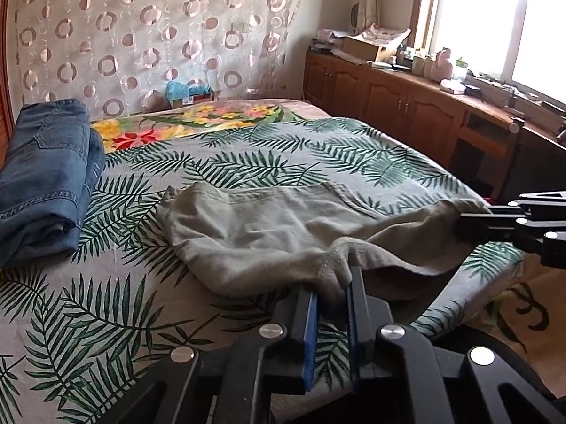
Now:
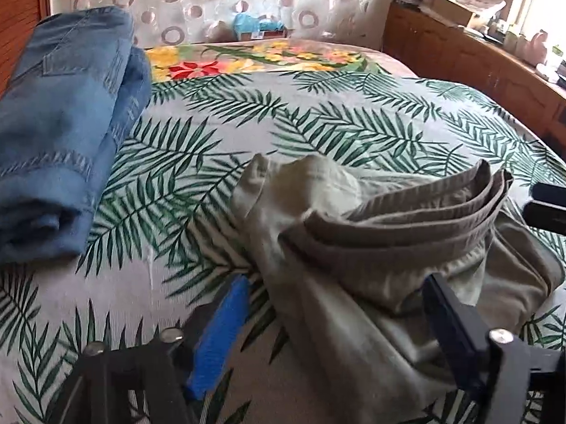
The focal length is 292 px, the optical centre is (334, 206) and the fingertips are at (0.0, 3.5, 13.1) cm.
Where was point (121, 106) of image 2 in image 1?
[89, 168]
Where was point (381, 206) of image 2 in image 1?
[243, 207]
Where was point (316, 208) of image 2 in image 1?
[198, 209]
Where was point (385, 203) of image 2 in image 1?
[245, 205]
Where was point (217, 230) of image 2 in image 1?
[150, 230]
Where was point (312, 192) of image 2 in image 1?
[196, 200]
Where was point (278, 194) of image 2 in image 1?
[180, 204]
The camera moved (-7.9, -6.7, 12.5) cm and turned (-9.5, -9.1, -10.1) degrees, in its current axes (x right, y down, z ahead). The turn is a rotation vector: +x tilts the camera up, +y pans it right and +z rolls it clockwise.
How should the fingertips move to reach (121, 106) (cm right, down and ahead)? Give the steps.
Same point in image 1: (89, 168)
Lens distortion: too large to triangulate
Depth by eye ≈ 19.2 cm
Right of the camera ≈ -18.5 cm
Down from the camera ≈ -8.7 cm
From the fingertips = (right, down, depth) - fingertips = (-18.5, -8.7, 19.2) - (0.0, 3.5, 13.1) = (-18.5, -12.2, 6.1) cm
Between the fingers? no
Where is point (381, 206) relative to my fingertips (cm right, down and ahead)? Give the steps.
Same point in image 1: (243, 207)
Lens distortion: too large to triangulate
Depth by eye ≈ 15.7 cm
Right of the camera = (x - centre x) * depth / focal length = (381 - 334) * 15.7 / 292 = 2.5 cm
Down from the camera = (y - centre y) * depth / focal length = (206 - 206) * 15.7 / 292 = 0.0 cm
From the fingertips = (right, down, depth) - fingertips = (2.5, 0.0, 15.7) - (0.0, 3.5, 13.1) = (2.5, -3.5, 2.6) cm
Between the fingers? no
